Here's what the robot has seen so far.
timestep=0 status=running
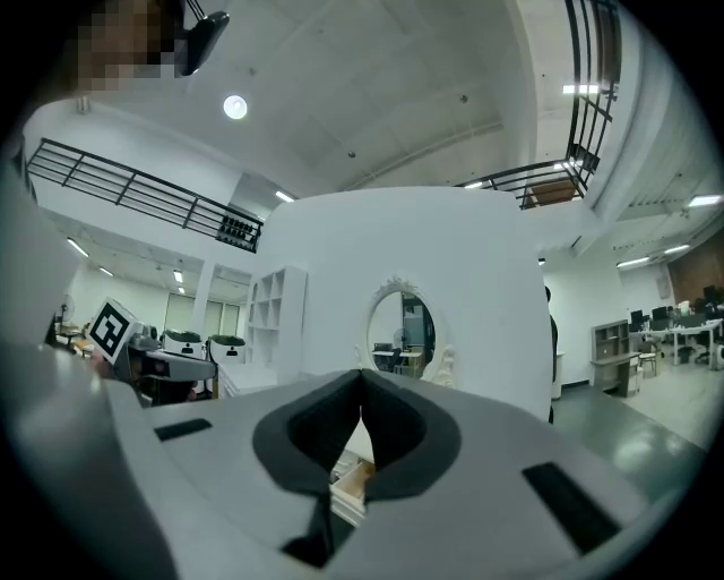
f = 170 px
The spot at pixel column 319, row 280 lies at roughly 1.6 m from the camera.
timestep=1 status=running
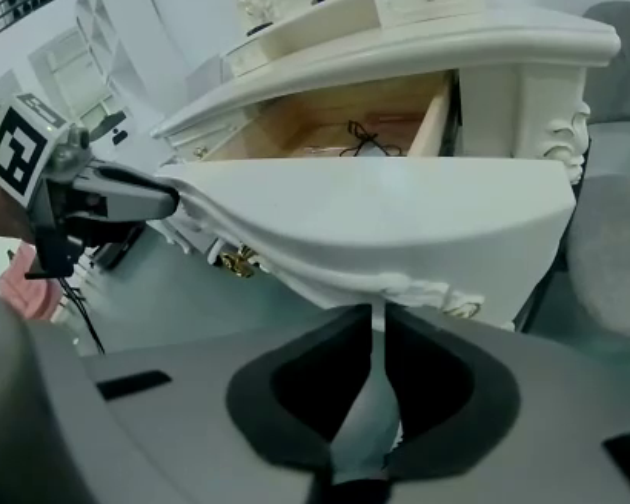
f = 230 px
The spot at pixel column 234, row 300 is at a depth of 1.2 m.
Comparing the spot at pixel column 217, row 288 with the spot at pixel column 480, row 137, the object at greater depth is the spot at pixel column 217, row 288.
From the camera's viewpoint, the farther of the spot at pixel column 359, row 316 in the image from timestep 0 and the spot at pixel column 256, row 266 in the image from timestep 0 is the spot at pixel column 256, row 266 in the image from timestep 0.
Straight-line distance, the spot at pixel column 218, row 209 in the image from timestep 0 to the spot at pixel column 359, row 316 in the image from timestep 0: 3.9 m.
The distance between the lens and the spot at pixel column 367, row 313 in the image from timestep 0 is 1.1 m.
